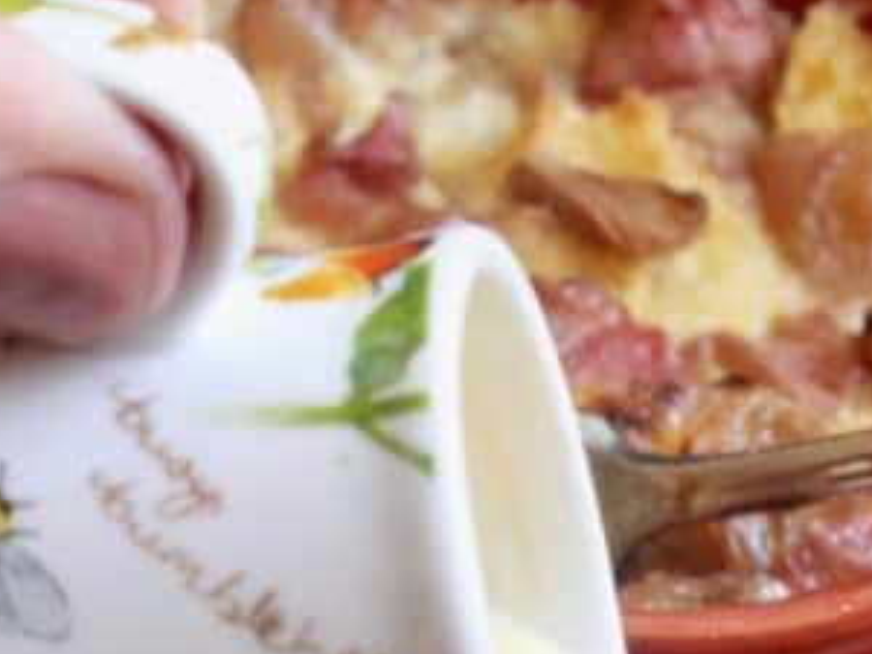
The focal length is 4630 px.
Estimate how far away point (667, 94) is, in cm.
60.9
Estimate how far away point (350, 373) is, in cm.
36.5
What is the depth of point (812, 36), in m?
0.61
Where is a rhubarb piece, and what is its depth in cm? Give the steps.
Pixel: (684, 27)
Edge pixels: (597, 30), (783, 24)
Size in pixels = √((783 − 597)² + (30 − 24)²) = 186 px
Physical size ≈ 2.5 cm
Depth = focal length × physical size / size in pixels = 4630 × 2.5 / 186 = 62.2 cm
